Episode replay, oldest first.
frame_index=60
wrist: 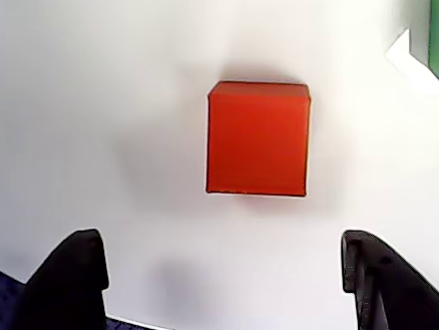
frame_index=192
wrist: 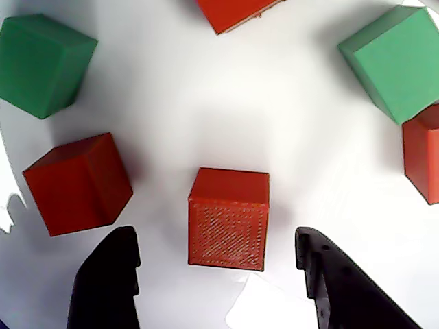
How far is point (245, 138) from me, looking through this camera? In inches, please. 4.3
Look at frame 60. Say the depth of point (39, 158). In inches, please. 5.8
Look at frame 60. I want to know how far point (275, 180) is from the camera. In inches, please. 5.0
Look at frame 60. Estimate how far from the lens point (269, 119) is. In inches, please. 4.9
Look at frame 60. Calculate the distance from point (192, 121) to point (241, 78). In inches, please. 0.7
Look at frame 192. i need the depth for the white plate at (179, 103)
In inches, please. 4.2
